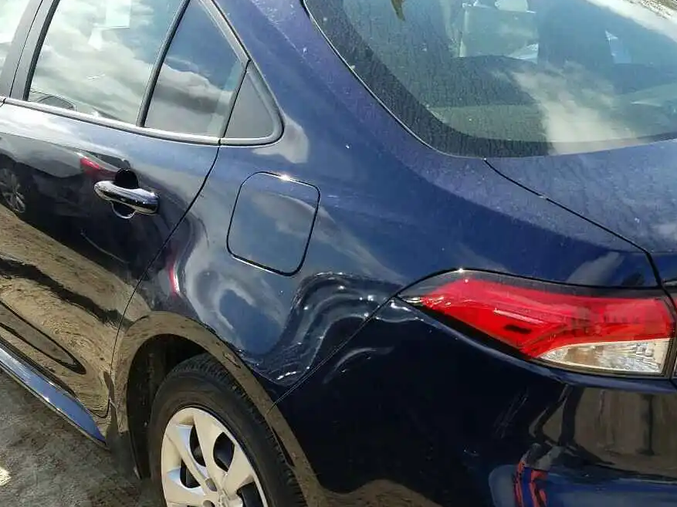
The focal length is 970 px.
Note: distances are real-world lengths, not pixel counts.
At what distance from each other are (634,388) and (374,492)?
527mm

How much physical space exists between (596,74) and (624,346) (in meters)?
0.89

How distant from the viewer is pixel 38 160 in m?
2.71

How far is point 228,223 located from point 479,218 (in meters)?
0.61

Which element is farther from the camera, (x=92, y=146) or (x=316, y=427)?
(x=92, y=146)

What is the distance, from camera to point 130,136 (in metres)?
2.43

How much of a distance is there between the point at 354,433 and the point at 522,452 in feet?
1.10

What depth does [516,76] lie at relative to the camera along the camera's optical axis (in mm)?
2125

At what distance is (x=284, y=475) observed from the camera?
6.40 feet

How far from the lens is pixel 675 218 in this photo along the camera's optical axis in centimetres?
163

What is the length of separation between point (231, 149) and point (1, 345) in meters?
1.52

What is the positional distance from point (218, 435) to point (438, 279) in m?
0.75

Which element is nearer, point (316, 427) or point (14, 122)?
point (316, 427)

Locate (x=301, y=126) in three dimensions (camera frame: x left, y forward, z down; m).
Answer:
(0.07, 2.00, -0.26)

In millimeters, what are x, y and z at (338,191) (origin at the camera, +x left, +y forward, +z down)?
(-1, 1871, -118)

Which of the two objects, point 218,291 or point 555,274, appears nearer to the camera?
point 555,274

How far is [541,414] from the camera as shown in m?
1.58

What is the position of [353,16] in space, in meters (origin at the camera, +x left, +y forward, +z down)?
(-0.04, 2.18, -0.53)

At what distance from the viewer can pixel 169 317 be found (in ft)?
7.19

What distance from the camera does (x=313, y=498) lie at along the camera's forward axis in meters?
1.89

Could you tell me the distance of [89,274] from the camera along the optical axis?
2520 millimetres

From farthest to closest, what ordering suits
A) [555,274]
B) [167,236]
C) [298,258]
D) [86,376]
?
[86,376] → [167,236] → [298,258] → [555,274]

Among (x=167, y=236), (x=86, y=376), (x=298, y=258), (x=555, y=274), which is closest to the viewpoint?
(x=555, y=274)
